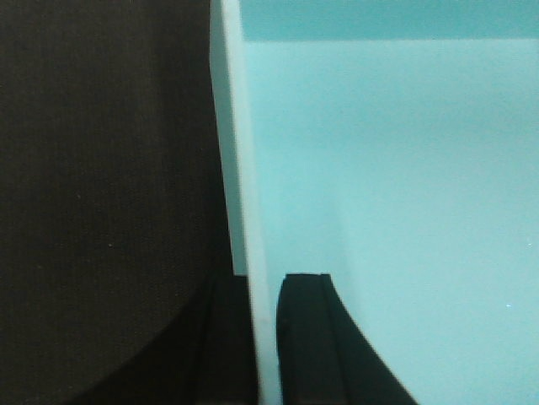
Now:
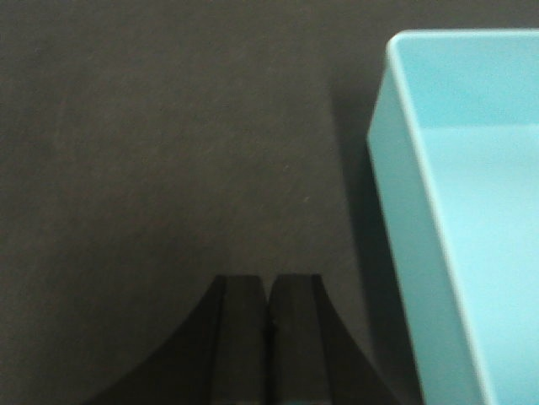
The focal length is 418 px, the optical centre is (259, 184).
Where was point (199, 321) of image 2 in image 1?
on the gripper
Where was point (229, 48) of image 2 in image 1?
out of view
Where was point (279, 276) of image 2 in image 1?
on the gripper
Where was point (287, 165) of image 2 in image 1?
[93, 195]
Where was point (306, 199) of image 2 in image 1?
[122, 247]
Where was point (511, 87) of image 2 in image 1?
[395, 60]
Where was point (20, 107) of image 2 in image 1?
out of view
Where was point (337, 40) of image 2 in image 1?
out of view
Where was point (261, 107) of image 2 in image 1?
[49, 101]
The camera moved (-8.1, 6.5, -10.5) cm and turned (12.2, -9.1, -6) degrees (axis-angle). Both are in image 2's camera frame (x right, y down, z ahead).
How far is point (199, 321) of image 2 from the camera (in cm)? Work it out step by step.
In image 1: it moves with the camera, so can't triangulate
Depth by eye ≈ 8.9 cm
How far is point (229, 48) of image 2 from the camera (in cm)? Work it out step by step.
In image 1: out of view, so can't triangulate
Depth by eye ≈ 40.9 cm
